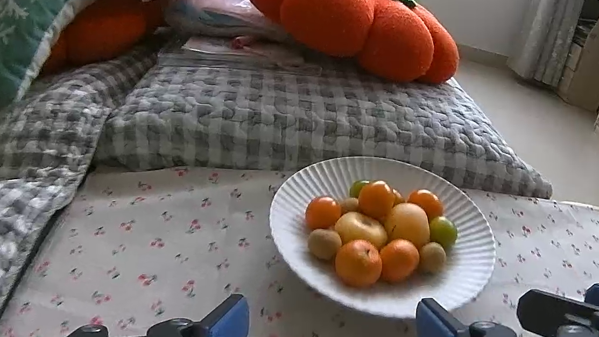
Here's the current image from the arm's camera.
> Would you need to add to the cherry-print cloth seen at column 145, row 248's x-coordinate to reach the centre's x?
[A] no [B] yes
B
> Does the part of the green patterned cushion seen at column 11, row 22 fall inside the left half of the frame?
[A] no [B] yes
B
